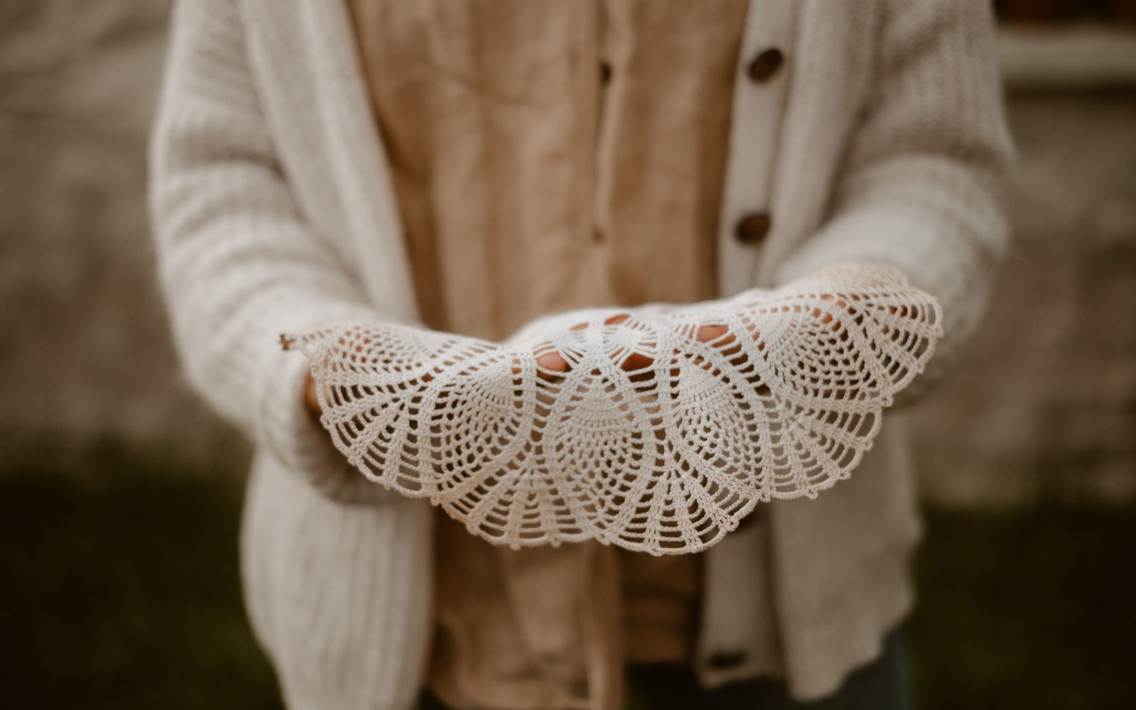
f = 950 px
A ruler laid along the crochet doily would read about 10.6in.
